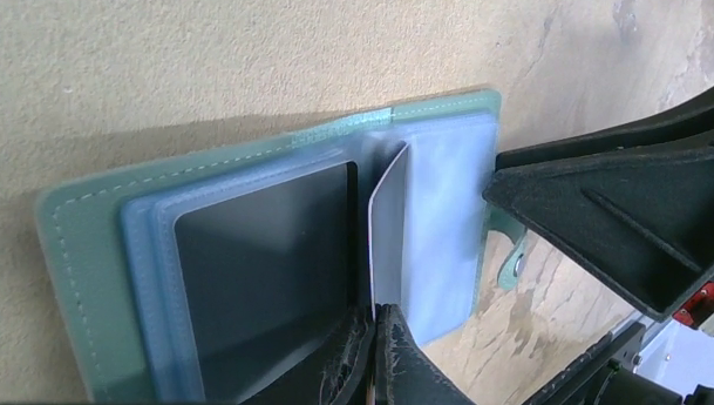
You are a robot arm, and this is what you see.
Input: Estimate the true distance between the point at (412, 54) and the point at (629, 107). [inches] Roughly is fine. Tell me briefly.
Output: The point at (412, 54) and the point at (629, 107) are 8 in apart.
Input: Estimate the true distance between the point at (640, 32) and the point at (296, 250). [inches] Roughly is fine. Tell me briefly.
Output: The point at (640, 32) and the point at (296, 250) are 10 in apart.
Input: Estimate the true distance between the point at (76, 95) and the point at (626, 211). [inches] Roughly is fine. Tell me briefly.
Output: The point at (76, 95) and the point at (626, 211) are 7 in apart.
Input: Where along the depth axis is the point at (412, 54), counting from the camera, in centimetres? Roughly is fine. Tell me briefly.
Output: From where the picture was taken, the point at (412, 54) is about 16 cm away.
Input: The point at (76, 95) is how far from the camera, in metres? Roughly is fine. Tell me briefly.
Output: The z-distance from the camera to the point at (76, 95) is 0.11 m.
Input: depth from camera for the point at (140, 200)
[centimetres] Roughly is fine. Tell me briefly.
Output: Relative to the camera, the point at (140, 200) sits at a depth of 11 cm.
